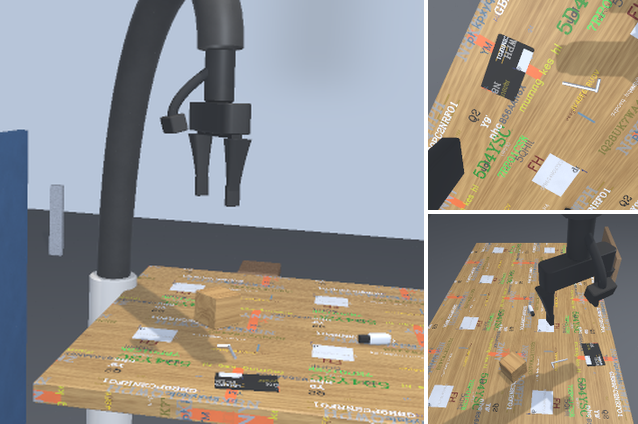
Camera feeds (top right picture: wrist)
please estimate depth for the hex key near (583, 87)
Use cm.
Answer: 32.4 cm.
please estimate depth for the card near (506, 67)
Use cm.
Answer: 34.1 cm.
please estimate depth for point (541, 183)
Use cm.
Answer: 40.4 cm.
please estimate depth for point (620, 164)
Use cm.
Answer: 36.2 cm.
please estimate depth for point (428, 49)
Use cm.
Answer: 112.1 cm.
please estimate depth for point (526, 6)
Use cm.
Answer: 30.5 cm.
